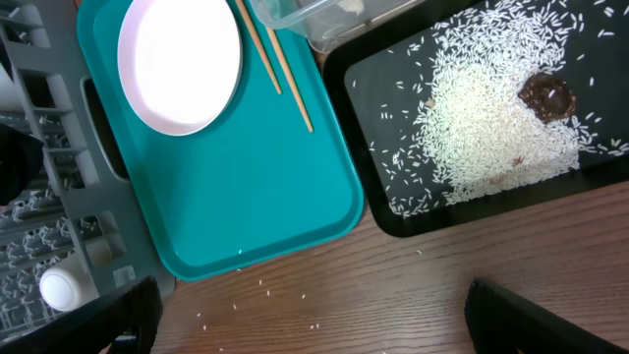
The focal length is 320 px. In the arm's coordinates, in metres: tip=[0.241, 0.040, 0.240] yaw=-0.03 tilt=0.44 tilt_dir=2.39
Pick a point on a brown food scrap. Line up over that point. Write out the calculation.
Brown food scrap: pixel (549, 94)
Going straight down, the gripper lands at: (394, 178)
Error right in the image ≈ 0.126 m
Error up in the image ≈ 0.080 m
Image right, in the arm's axes = (cos(yaw), sin(yaw)) = (cos(-0.03), sin(-0.03)) = (1.000, -0.030)
Image up, in the arm's axes = (-sin(yaw), cos(yaw)) = (0.030, 1.000)
Move = error right × image right + error up × image up = 0.126 × (1.000, -0.030) + 0.080 × (0.030, 1.000) = (0.128, 0.076) m
New position = tip + move = (0.241, 0.040) + (0.128, 0.076) = (0.369, 0.116) m
Length of the move = √(0.128² + 0.076²) = 0.149 m
Lined up to begin with (within 0.02 m)? 0.149 ≥ 0.02, so no
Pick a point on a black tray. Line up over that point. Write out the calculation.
Black tray: pixel (396, 171)
Going straight down, the gripper lands at: (394, 178)
Error right in the image ≈ 0.002 m
Error up in the image ≈ 0.007 m
Image right, in the arm's axes = (cos(yaw), sin(yaw)) = (cos(-0.03), sin(-0.03)) = (1.000, -0.030)
Image up, in the arm's axes = (-sin(yaw), cos(yaw)) = (0.030, 1.000)
Move = error right × image right + error up × image up = 0.002 × (1.000, -0.030) + 0.007 × (0.030, 1.000) = (0.002, 0.007) m
New position = tip + move = (0.241, 0.040) + (0.002, 0.007) = (0.243, 0.047) m
Length of the move = √(0.002² + 0.007²) = 0.007 m
Lined up to begin with (within 0.02 m)? 0.007 < 0.02, so yes
